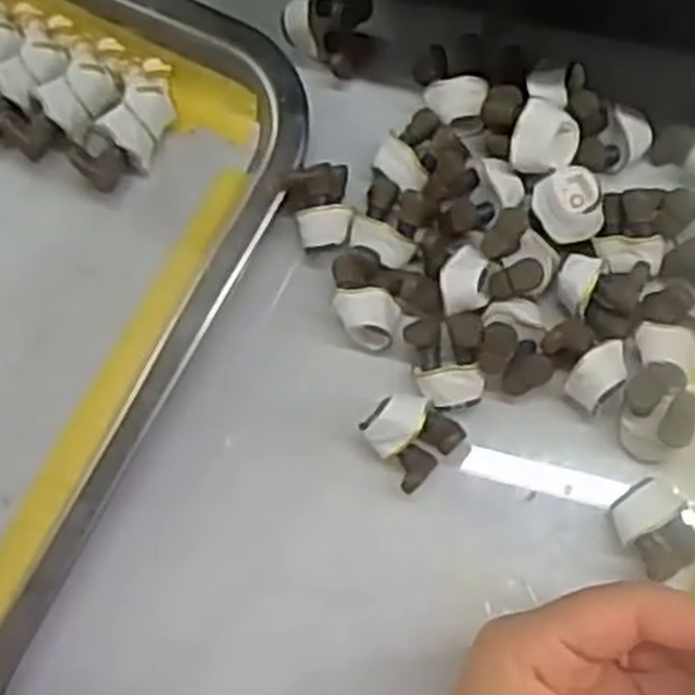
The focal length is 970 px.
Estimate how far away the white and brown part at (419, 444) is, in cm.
29.9
